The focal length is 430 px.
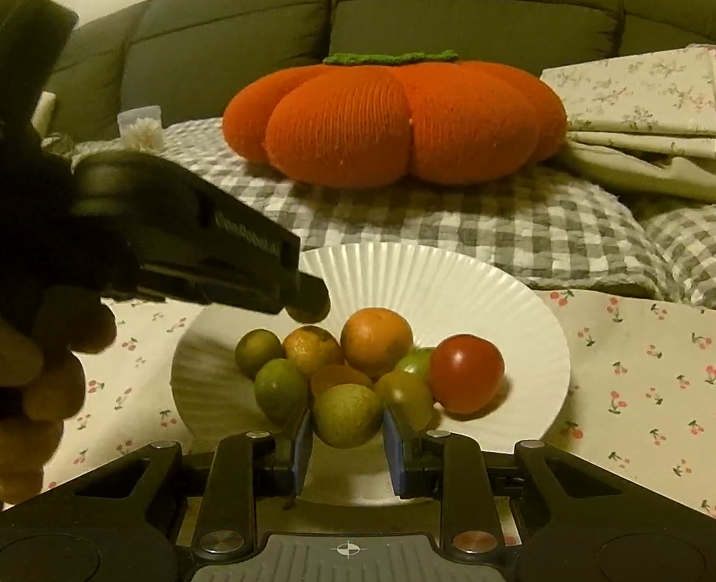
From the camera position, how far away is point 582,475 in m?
0.072

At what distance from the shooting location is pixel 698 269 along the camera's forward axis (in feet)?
0.990

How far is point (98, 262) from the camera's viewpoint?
110mm

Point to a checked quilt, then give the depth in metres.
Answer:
(523, 224), 0.342 metres

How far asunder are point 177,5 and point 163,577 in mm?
1245

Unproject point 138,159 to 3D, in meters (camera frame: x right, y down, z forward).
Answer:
(-0.057, -0.035, 0.099)

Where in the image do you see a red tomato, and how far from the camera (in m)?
(467, 372), 0.194 m

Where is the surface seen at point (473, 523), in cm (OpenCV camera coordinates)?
(1.9, 3.7, 6.0)

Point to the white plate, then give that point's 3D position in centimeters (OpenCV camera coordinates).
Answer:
[493,282], at (8.9, -0.6, 27.5)

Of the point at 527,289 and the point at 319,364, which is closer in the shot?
the point at 319,364

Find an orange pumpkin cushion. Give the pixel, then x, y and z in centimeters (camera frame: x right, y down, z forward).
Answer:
(396, 124), at (3.0, -13.1, 32.3)

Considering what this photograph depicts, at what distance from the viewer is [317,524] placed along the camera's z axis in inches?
6.76

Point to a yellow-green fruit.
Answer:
(346, 415)

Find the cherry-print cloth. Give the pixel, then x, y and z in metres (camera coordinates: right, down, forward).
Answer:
[697, 374], at (0.233, 0.054, 0.224)

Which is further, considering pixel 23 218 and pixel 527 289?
pixel 527 289

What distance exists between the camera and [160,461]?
0.252ft

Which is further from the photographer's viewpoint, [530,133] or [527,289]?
[530,133]

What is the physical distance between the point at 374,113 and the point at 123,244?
0.859 ft

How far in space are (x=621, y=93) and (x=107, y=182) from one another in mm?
591

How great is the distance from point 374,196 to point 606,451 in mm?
280

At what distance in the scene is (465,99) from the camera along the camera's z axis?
321 mm

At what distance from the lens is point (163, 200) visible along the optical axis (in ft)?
0.338

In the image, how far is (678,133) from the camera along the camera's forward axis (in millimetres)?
367
